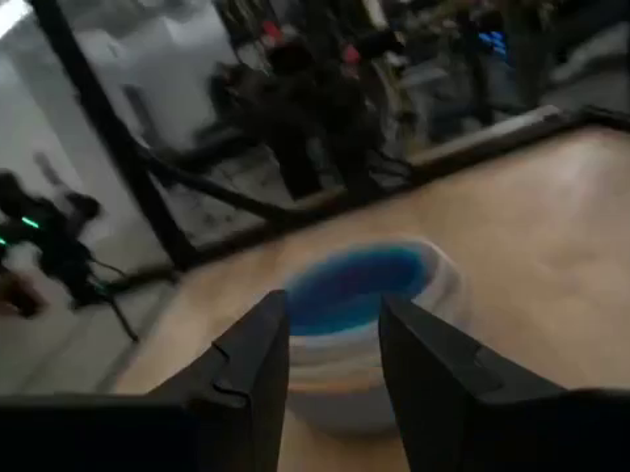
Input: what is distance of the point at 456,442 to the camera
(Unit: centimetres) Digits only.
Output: 6.6
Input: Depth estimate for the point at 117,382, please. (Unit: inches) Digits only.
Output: 20.7
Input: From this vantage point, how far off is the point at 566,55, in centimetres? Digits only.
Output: 218.4
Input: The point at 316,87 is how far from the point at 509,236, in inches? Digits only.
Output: 12.0
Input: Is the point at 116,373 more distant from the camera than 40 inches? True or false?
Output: False
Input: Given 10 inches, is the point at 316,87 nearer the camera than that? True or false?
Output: False
